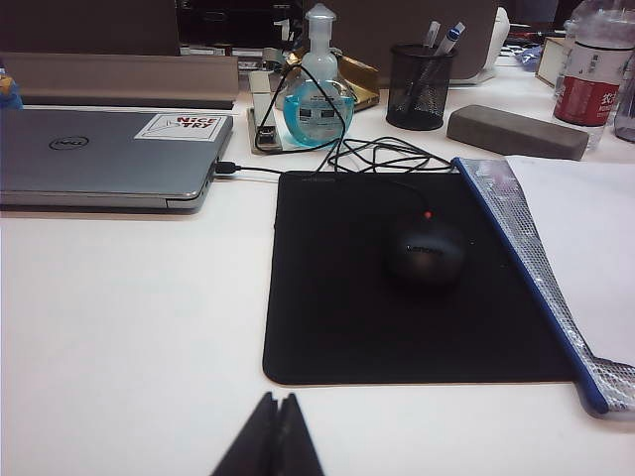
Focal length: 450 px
Operator: Find the distance between the mouse seen at (424,248) and the camera. (Unit: millimeters)
Robot: 335 millimetres
Operator: Which way, and how far, should the hand shift sideways to be centered on the mouse seen at (424,248)? (Unit: millimeters)
Robot: Right 79 millimetres
